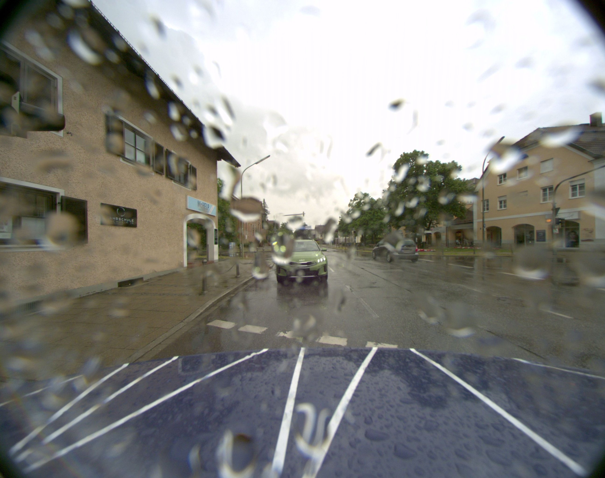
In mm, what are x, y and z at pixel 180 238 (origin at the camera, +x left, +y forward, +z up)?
(5566, 9568, 121)

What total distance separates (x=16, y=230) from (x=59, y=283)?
1.38 m

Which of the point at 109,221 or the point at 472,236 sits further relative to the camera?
the point at 472,236

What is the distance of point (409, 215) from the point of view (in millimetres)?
27216

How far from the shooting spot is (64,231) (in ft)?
16.7

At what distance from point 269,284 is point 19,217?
23.4ft

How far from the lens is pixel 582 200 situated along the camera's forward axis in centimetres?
1909

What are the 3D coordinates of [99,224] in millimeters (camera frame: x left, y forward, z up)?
(5708, 5923, 472)

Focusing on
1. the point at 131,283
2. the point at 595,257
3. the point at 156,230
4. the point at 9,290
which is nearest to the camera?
the point at 9,290

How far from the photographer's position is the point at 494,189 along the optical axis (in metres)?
27.4

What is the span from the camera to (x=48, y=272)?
15.7ft

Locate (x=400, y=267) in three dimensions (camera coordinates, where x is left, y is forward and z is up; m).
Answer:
(-5.38, 11.82, -1.45)

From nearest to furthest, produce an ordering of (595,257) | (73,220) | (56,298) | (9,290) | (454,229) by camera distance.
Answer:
(9,290) < (56,298) < (73,220) < (595,257) < (454,229)

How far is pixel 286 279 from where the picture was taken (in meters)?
6.88

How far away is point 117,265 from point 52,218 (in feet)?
7.00

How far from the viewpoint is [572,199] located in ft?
64.8

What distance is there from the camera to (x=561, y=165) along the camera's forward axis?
20.5 m

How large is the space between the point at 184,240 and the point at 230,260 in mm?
6412

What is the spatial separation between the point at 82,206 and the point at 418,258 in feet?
44.7

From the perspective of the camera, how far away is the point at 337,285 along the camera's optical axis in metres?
7.46

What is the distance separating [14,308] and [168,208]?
534 cm

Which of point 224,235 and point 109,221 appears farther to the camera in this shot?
point 224,235

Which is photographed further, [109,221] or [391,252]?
[391,252]
